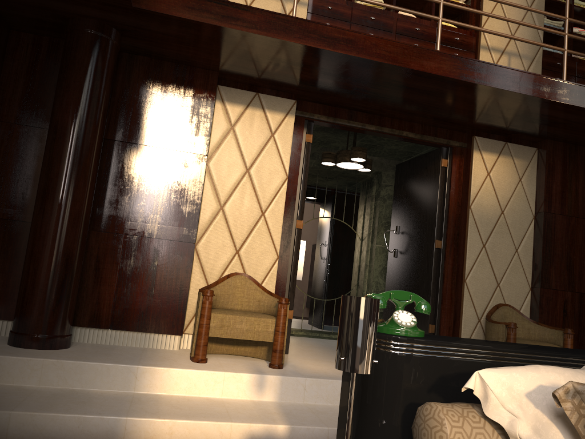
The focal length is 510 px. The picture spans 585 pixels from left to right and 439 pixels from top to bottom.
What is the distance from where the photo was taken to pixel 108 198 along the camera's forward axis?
330cm

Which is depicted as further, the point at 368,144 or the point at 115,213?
the point at 368,144

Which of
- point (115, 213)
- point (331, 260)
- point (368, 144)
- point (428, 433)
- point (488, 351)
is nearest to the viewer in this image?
point (428, 433)

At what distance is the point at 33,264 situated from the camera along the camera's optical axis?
2822 mm

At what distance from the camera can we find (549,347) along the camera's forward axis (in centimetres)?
169

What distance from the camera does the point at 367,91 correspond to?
11.9 feet

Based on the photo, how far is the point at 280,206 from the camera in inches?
144

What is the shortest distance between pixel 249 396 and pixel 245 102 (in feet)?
6.70

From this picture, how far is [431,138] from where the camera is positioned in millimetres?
4136

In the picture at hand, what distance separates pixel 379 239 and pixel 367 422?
421cm

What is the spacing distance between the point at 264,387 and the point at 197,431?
0.60m

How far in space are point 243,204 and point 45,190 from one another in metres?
1.27

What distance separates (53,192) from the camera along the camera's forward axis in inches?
113

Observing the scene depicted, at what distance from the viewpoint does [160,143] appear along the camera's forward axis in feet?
11.2

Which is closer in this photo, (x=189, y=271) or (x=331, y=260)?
(x=189, y=271)

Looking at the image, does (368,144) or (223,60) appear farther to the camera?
(368,144)

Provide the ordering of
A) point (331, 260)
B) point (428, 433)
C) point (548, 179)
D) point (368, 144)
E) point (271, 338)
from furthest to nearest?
point (331, 260) → point (368, 144) → point (548, 179) → point (271, 338) → point (428, 433)

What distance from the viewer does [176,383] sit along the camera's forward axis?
8.74ft

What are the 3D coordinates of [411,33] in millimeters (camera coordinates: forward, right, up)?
(4136, 972, 1518)

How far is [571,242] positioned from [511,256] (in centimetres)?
52

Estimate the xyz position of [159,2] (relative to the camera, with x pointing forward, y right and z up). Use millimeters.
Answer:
(2855, -752, 1222)

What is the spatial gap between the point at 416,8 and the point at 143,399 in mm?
3879

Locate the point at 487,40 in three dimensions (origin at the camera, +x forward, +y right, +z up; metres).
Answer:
(4.23, 1.63, 1.50)
